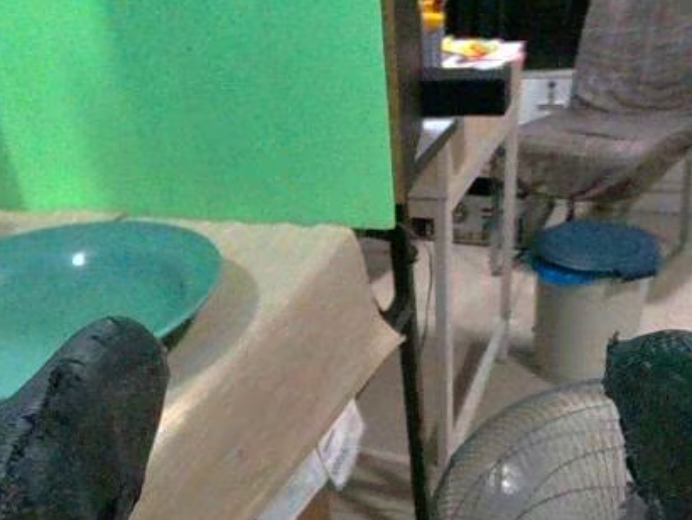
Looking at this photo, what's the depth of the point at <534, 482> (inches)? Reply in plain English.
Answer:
27.0 inches, roughly.
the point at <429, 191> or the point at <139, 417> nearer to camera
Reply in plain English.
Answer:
The point at <139, 417>.
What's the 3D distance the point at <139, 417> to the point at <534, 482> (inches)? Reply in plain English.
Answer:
Around 26.3 inches.
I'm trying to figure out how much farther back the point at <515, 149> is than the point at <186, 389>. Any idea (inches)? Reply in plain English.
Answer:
About 34.9 inches.
